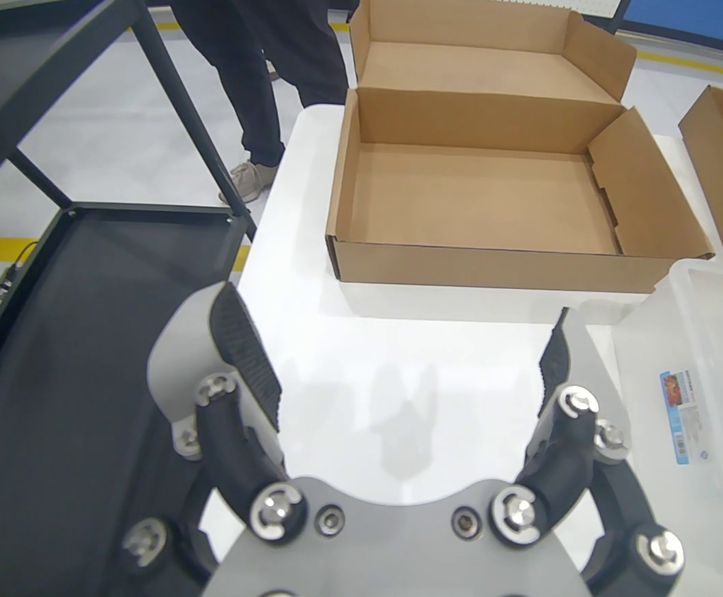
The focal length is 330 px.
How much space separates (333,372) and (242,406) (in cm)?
18.8

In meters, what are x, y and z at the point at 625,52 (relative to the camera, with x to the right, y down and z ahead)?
(0.310, -0.291, 0.338)

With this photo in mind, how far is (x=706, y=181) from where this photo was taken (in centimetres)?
34.7

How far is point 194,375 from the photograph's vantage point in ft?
0.283

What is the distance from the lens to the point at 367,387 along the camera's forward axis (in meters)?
0.262

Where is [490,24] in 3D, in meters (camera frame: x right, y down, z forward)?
(0.183, -0.394, 0.436)

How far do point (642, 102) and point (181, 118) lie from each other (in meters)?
1.972

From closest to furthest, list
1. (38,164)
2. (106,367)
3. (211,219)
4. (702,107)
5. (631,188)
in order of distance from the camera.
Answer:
(631,188)
(702,107)
(106,367)
(211,219)
(38,164)

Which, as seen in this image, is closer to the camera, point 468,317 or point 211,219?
point 468,317

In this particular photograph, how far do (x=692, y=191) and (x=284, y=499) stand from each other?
544 mm

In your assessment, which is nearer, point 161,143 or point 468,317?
point 468,317

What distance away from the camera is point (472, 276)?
28.1 centimetres

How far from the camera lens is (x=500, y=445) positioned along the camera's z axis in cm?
23.9

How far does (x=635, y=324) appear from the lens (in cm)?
24.1

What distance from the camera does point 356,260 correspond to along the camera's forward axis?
0.891 feet

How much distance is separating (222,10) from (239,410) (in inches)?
36.19

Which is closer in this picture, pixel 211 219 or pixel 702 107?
pixel 702 107

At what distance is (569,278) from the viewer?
27.3 cm

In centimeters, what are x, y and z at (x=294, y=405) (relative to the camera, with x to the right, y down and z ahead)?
(-5.2, 8.4, 25.8)

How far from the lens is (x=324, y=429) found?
249mm

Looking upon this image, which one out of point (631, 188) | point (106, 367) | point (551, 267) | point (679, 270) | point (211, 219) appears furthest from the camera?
point (211, 219)

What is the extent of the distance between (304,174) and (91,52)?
214mm

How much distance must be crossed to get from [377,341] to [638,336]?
0.686 ft
